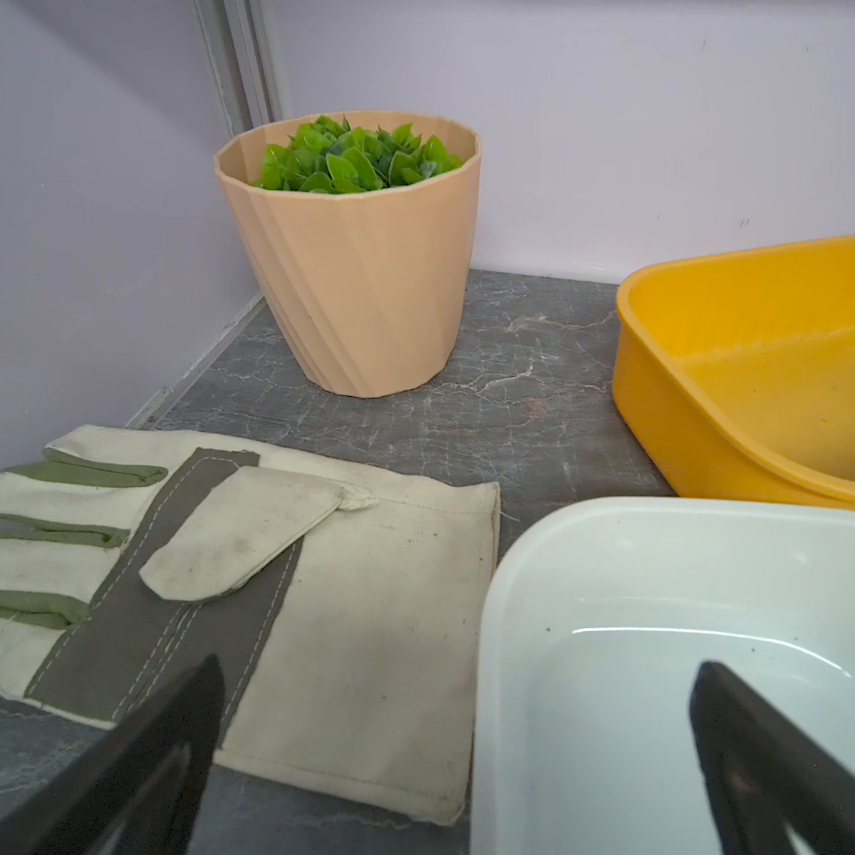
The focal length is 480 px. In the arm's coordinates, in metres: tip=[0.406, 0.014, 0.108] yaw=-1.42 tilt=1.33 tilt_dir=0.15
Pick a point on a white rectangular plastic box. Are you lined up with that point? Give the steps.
White rectangular plastic box: at (715, 511)
Spot straight below the gripper: (443, 816)
Offset right in the image ≈ 0.095 m
Offset up in the image ≈ 0.067 m
Image right, in the arm's axes = (cos(yaw), sin(yaw)) = (cos(-1.42), sin(-1.42)) = (0.150, -0.989)
Image up, in the arm's axes = (-sin(yaw), cos(yaw)) = (0.989, 0.150)
Move = offset right × image right + offset up × image up = 0.095 × (0.150, -0.989) + 0.067 × (0.989, 0.150) = (0.081, -0.084) m
New position = tip + move = (0.406, 0.014) + (0.081, -0.084) = (0.487, -0.070) m
Distance to move = √(0.081² + (-0.084)²) = 0.117 m
Lined up (within 0.02 m)? 0.117 ≥ 0.02, so no
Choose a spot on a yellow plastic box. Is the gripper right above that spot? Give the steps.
Yellow plastic box: at (663, 400)
Spot straight below the gripper: (443, 816)
Offset right in the image ≈ 0.106 m
Offset up in the image ≈ 0.141 m
Image right, in the arm's axes = (cos(yaw), sin(yaw)) = (cos(-1.42), sin(-1.42)) = (0.150, -0.989)
Image up, in the arm's axes = (-sin(yaw), cos(yaw)) = (0.989, 0.150)
Move = offset right × image right + offset up × image up = 0.106 × (0.150, -0.989) + 0.141 × (0.989, 0.150) = (0.155, -0.084) m
New position = tip + move = (0.406, 0.014) + (0.155, -0.084) = (0.561, -0.070) m
Distance to move = √(0.155² + (-0.084)²) = 0.176 m
Lined up (within 0.02 m)? 0.176 ≥ 0.02, so no
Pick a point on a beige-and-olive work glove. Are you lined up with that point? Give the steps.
Beige-and-olive work glove: at (345, 629)
Spot straight below the gripper: (443, 816)
Offset right in the image ≈ -0.039 m
Offset up in the image ≈ 0.058 m
Image right, in the arm's axes = (cos(yaw), sin(yaw)) = (cos(-1.42), sin(-1.42)) = (0.150, -0.989)
Image up, in the arm's axes = (-sin(yaw), cos(yaw)) = (0.989, 0.150)
Move = offset right × image right + offset up × image up = -0.039 × (0.150, -0.989) + 0.058 × (0.989, 0.150) = (0.052, 0.047) m
New position = tip + move = (0.406, 0.014) + (0.052, 0.047) = (0.458, 0.061) m
Distance to move = √(0.052² + 0.047²) = 0.070 m
Lined up (within 0.02 m)? 0.070 ≥ 0.02, so no
